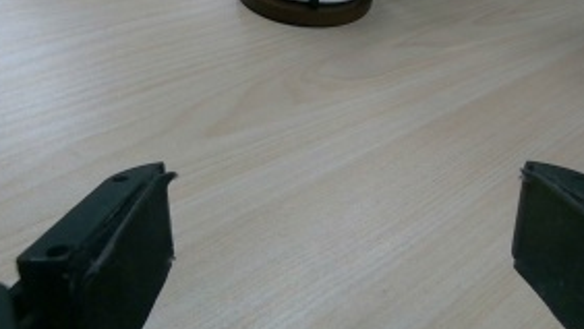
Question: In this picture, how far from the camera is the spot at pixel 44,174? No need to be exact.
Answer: 20 cm

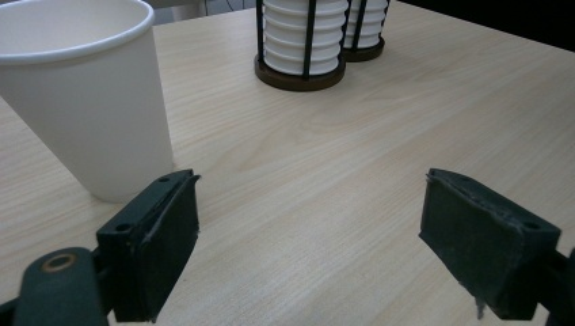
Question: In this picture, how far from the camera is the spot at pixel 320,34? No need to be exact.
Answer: 28 cm

